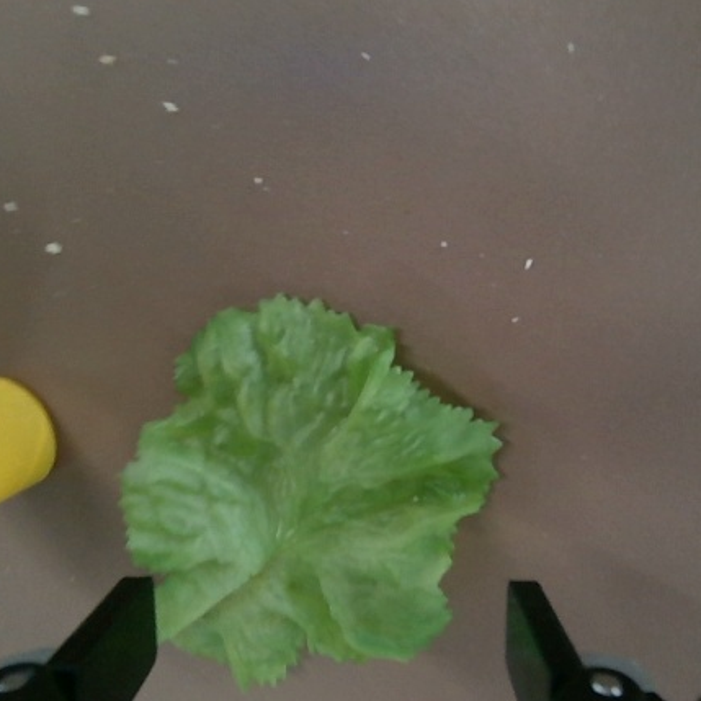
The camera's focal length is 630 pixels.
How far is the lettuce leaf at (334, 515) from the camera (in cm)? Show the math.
Physical span ~ 11.1 cm
Edges: (145, 429), (446, 567)
Span in the image = sqrt((446 - 145)**2 + (567 - 429)**2) = 331 px
Distance = focal length * physical span / span in the image = 630 * 11.1 / 331 = 21.1 cm
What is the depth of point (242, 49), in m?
0.177
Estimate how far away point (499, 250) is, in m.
0.168
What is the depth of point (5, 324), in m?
0.242
